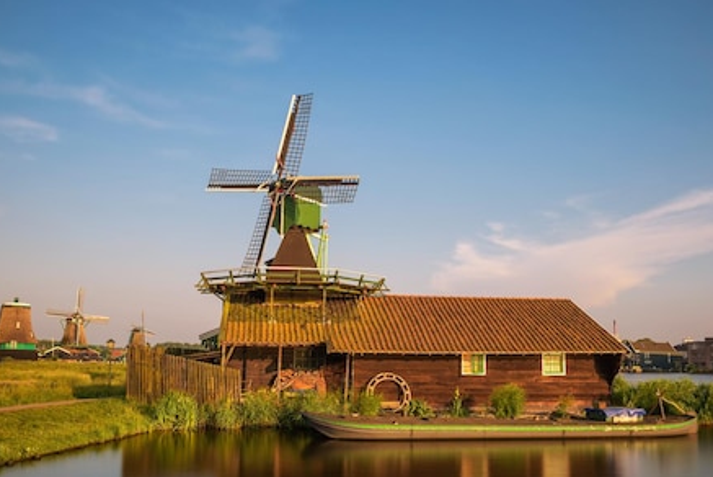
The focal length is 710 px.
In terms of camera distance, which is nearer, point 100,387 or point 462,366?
point 462,366

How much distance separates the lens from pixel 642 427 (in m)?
27.3

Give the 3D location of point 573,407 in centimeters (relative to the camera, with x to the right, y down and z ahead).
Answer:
(961, 751, 3130)

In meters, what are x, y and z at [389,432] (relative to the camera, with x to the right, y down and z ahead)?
(1.19, 7.04, 25.74)

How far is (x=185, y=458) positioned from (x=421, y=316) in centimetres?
1407

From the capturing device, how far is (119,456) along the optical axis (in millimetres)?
22508

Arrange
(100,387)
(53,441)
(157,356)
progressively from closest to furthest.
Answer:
(53,441) < (157,356) < (100,387)

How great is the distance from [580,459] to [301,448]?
9.22 m

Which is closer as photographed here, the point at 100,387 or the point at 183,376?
the point at 183,376

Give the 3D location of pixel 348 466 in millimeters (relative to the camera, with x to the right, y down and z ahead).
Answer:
(-238, 6731, 20931)

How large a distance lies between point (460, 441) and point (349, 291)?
9069mm

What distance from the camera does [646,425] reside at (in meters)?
27.5

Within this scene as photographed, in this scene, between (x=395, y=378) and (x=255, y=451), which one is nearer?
(x=255, y=451)

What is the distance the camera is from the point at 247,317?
104 feet

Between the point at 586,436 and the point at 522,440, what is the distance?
8.80 feet

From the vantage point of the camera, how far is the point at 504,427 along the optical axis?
86.5 feet

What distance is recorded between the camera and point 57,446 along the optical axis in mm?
23169

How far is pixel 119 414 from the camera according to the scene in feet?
91.2

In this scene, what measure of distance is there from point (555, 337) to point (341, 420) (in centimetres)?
1143

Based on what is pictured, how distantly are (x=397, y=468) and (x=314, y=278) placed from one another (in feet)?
41.2

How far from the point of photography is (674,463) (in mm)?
22260

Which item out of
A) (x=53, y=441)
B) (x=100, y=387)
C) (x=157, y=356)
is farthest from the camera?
(x=100, y=387)

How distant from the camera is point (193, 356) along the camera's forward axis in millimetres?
34063
